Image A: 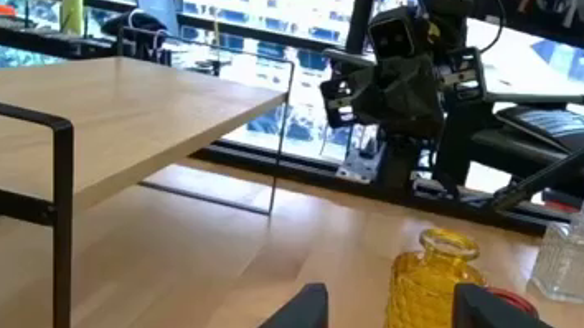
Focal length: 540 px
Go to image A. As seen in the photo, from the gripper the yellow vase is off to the right.
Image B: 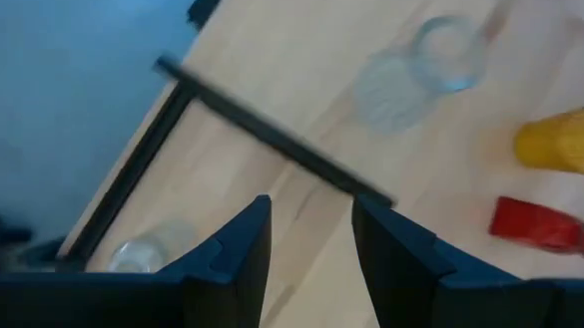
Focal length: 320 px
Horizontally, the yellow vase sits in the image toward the right.
